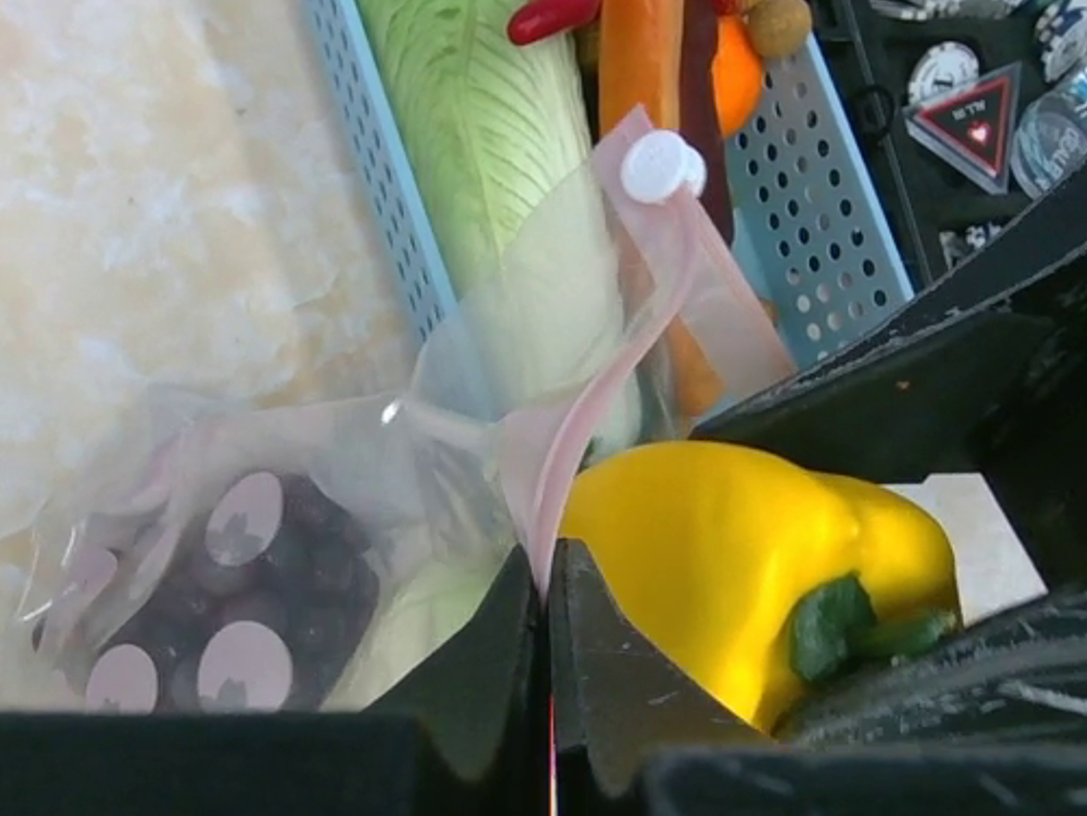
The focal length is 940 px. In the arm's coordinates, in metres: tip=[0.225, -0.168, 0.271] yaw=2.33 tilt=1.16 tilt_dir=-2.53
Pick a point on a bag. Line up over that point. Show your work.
Bag: at (283, 489)
Spot straight below the gripper: (342, 643)
Error right in the picture ≈ -0.032 m
Error up in the picture ≈ 0.048 m
Picture right, in the arm's axes = (cos(yaw), sin(yaw)) = (cos(2.33), sin(2.33)) = (-0.688, 0.725)
Picture up, in the arm's axes = (-sin(yaw), cos(yaw)) = (-0.725, -0.688)
Move = error right × picture right + error up × picture up = -0.032 × (-0.688, 0.725) + 0.048 × (-0.725, -0.688) = (-0.013, -0.056) m
New position = tip + move = (0.225, -0.168) + (-0.013, -0.056) = (0.212, -0.224) m
Length of the move = √((-0.013)² + (-0.056)²) = 0.057 m
Lined up to begin with (within 0.02 m)? 0.057 ≥ 0.02, so no
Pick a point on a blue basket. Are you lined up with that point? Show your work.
Blue basket: at (814, 239)
Spot straight below the gripper: (342, 643)
Error right in the picture ≈ 0.200 m
Error up in the picture ≈ 0.187 m
Picture right, in the arm's axes = (cos(yaw), sin(yaw)) = (cos(2.33), sin(2.33)) = (-0.688, 0.725)
Picture up, in the arm's axes = (-sin(yaw), cos(yaw)) = (-0.725, -0.688)
Move = error right × picture right + error up × picture up = 0.200 × (-0.688, 0.725) + 0.187 × (-0.725, -0.688) = (-0.273, 0.016) m
New position = tip + move = (0.225, -0.168) + (-0.273, 0.016) = (-0.048, -0.152) m
Length of the move = √((-0.273)² + 0.016²) = 0.273 m
Lined up (within 0.02 m)? 0.273 ≥ 0.02, so no
